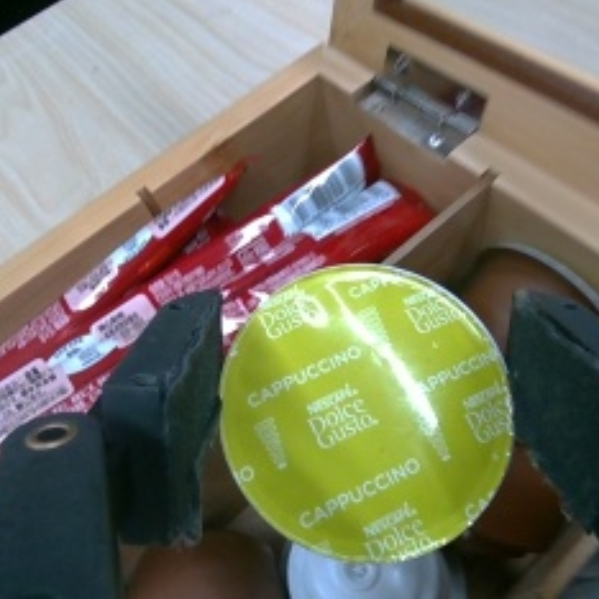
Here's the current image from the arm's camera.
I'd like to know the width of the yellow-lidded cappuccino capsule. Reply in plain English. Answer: Close to 0.045 metres.
